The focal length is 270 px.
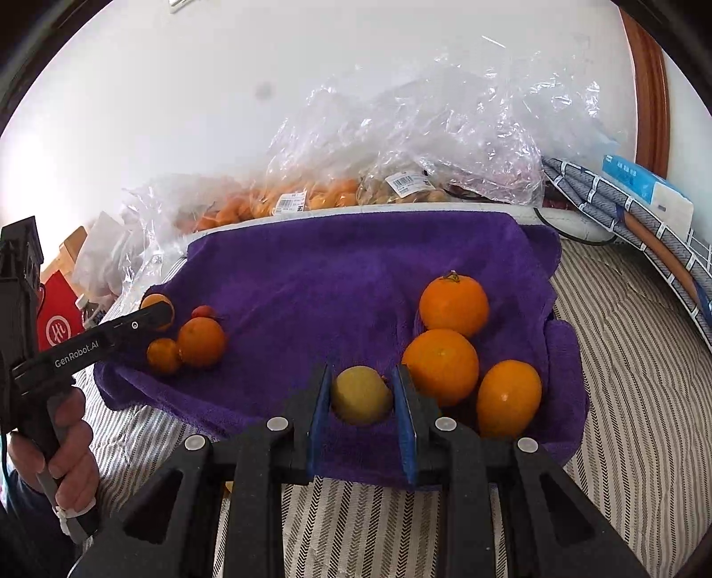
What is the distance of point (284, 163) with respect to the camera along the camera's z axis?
0.36m

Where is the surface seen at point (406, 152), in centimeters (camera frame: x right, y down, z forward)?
(5.4, -17.6, 28.4)

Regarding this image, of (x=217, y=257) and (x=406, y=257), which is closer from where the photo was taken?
(x=406, y=257)

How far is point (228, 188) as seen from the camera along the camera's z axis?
39.2cm

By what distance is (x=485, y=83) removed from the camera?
0.20 metres

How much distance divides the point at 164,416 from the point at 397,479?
7.11 inches

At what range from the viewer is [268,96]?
322 millimetres

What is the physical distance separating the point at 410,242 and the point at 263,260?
152 mm

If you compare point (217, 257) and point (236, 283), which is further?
point (217, 257)

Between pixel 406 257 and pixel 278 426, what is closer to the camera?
pixel 278 426

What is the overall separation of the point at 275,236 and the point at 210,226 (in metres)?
0.16

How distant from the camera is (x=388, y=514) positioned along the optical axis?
10.2 cm

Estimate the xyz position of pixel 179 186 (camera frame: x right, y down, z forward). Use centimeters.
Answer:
(-26.8, -17.2, 31.3)

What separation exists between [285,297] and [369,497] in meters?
0.17

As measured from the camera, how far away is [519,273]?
170 mm

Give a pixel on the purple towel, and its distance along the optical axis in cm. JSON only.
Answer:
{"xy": [356, 275], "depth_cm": 22.9}

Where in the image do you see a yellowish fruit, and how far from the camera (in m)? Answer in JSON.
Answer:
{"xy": [361, 395], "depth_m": 0.104}

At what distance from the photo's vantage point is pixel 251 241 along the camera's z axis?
282 millimetres

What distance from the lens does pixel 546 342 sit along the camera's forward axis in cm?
12.2
